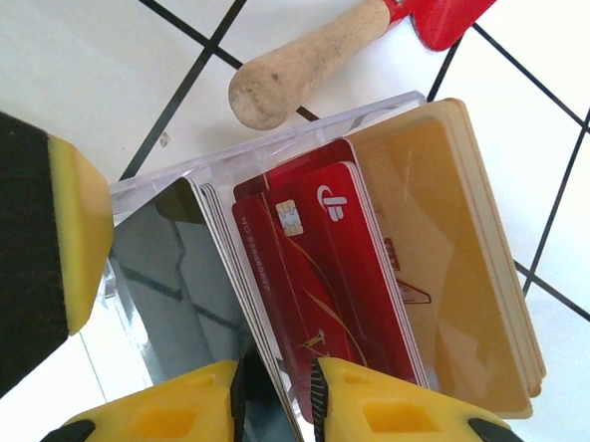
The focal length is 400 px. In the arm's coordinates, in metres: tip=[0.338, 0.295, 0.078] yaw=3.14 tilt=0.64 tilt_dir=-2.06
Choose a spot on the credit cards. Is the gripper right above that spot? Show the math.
Credit cards: pixel (331, 281)
Going straight down, the gripper lands at: (279, 380)
Error right in the image ~ 0.020 m
Error up in the image ~ 0.023 m
Image right, in the arm's axes = (cos(yaw), sin(yaw)) = (cos(3.14), sin(3.14)) = (-1.000, 0.002)
Image up, in the arm's axes = (-sin(yaw), cos(yaw)) = (-0.002, -1.000)
Move = error right * image right + error up * image up = 0.020 * (-1.000, 0.002) + 0.023 * (-0.002, -1.000) = (-0.020, -0.023) m
Goal = tip + move = (0.338, 0.295) + (-0.020, -0.023) = (0.318, 0.272) m
Distance to move = sqrt((-0.020)**2 + (-0.023)**2) = 0.030 m
Lined up (within 0.02 m)? 0.030 >= 0.02, so no
